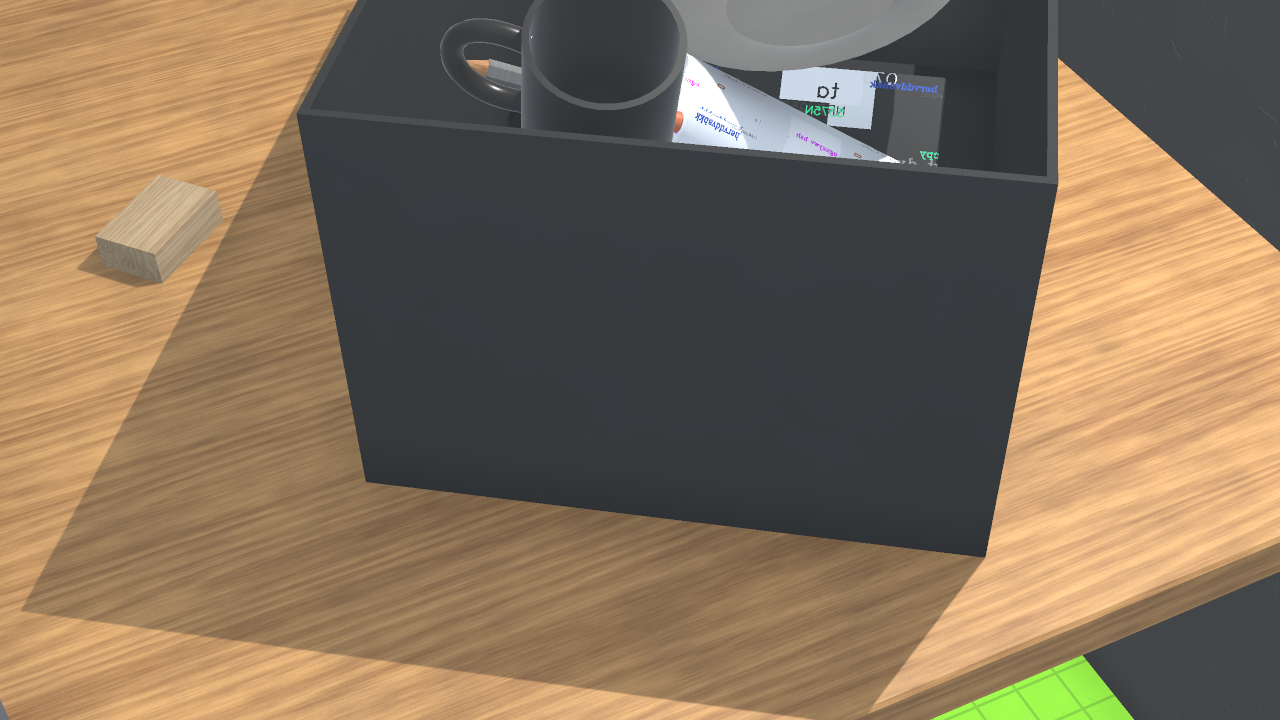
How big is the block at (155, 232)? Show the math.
Actual span ≈ 6.6 cm
Edge pixels: (118, 269), (201, 187)
Span in pixels = sqrt((201 - 118)^2 + (269 - 187)^2) = 117 px
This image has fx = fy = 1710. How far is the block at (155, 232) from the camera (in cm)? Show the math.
Depth = focal length * actual span / span in pixels = 1710 * 6.6 / 117 = 96.5 cm
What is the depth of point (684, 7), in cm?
85.8
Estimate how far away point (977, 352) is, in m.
0.709
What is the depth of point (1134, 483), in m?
0.829
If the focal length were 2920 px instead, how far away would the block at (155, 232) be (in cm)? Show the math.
Depth = focal length * actual span / span in pixels = 2920 * 6.6 / 117 = 164.7 cm
